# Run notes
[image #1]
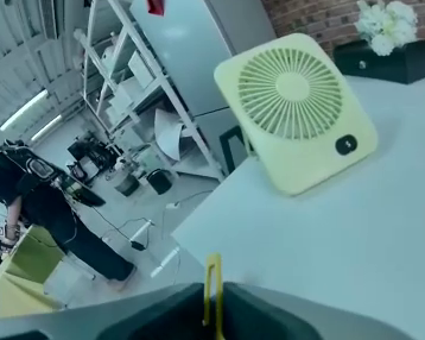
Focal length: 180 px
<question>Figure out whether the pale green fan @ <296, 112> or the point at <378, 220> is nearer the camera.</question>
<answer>point at <378, 220></answer>
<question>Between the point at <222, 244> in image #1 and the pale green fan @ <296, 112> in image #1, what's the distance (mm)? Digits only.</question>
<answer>157</answer>
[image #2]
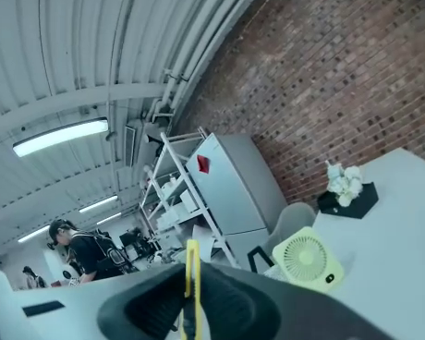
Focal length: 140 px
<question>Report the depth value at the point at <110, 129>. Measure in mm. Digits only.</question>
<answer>1839</answer>
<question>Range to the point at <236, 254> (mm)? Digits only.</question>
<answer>1275</answer>
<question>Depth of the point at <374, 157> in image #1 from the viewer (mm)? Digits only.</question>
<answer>159</answer>
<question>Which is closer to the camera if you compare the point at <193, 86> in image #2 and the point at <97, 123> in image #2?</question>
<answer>point at <97, 123> in image #2</answer>
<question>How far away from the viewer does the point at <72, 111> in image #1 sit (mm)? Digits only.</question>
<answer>4311</answer>
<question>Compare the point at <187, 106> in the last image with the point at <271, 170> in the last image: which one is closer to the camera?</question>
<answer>point at <271, 170> in the last image</answer>
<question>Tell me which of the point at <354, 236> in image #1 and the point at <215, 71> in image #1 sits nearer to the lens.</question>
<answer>point at <354, 236> in image #1</answer>
